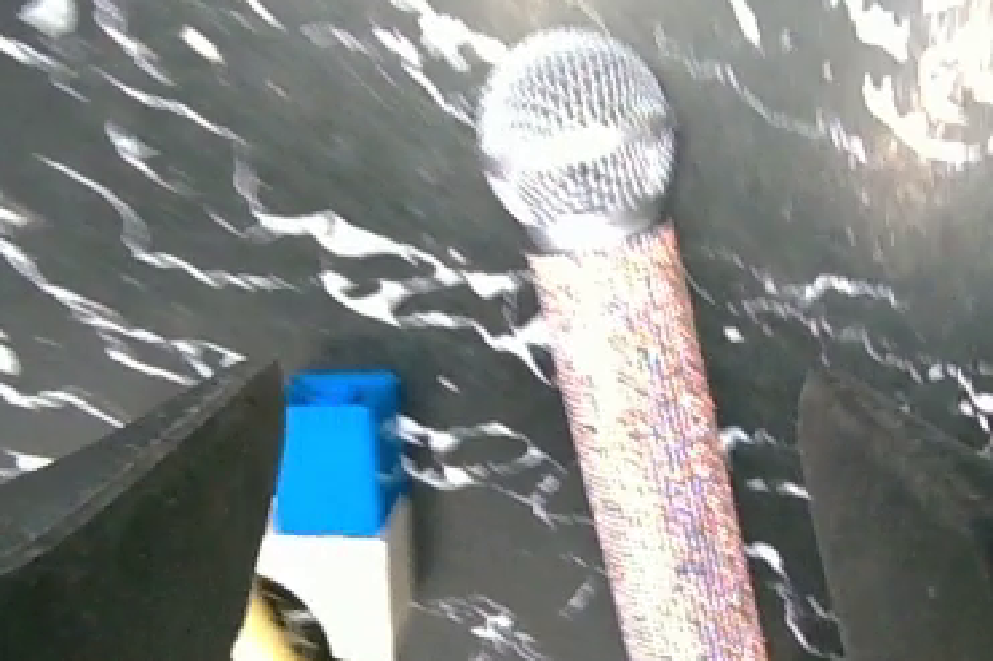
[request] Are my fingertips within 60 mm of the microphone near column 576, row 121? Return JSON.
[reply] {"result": false}
